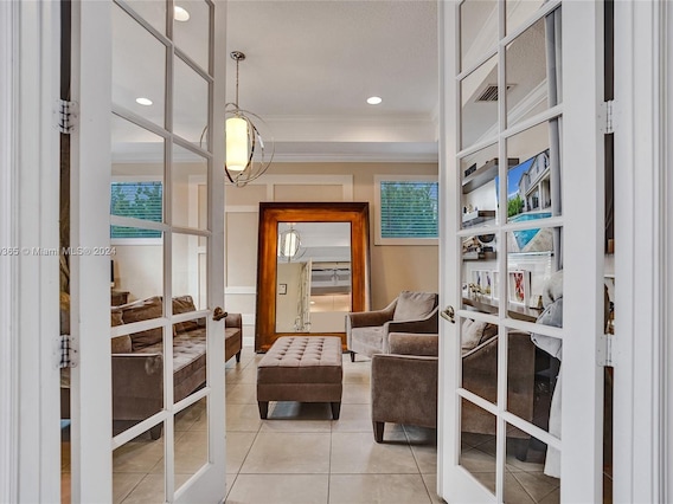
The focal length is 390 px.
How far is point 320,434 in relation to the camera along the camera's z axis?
260 centimetres

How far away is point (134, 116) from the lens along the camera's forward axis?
1.30 m

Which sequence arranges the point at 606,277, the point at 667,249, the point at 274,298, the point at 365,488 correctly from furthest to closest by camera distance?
the point at 274,298, the point at 365,488, the point at 606,277, the point at 667,249

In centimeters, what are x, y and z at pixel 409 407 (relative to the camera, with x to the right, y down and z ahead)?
(44, 94, 233)

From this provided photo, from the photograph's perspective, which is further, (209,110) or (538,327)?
(209,110)

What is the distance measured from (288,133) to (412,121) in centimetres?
147

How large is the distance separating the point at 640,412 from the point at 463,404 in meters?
0.73

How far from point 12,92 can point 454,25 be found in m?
1.60

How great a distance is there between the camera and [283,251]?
17.0 feet

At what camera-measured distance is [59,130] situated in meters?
1.03

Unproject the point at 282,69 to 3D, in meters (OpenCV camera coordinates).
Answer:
(-0.48, -1.63, 3.45)

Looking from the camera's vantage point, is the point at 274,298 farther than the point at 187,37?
Yes

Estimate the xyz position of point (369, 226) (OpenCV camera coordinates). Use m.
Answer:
(0.44, -0.34, 5.20)

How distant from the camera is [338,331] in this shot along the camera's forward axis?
16.6ft

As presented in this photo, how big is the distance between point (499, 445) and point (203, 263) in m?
1.39

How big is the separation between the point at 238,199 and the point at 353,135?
1821 millimetres

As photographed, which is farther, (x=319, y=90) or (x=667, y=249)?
(x=319, y=90)

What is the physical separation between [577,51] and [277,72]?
2907mm

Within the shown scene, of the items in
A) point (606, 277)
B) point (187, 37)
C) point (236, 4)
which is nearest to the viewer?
point (606, 277)

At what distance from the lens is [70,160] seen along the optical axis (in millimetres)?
1053

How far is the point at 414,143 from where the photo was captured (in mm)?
4569

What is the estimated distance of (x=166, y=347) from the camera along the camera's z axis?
1.46m

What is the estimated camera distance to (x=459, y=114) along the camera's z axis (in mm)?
1671
